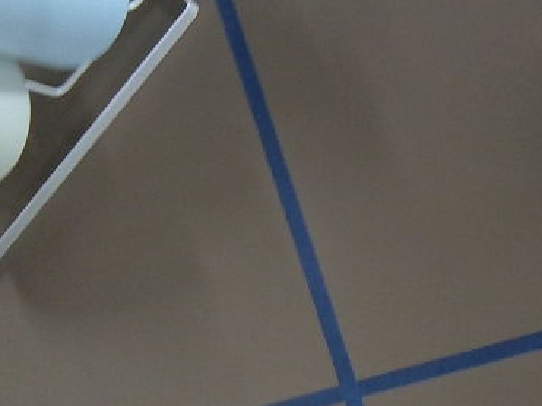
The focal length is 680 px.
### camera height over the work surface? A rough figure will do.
The camera is 38cm above the work surface.

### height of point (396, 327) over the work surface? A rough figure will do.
Point (396, 327) is 0cm above the work surface.

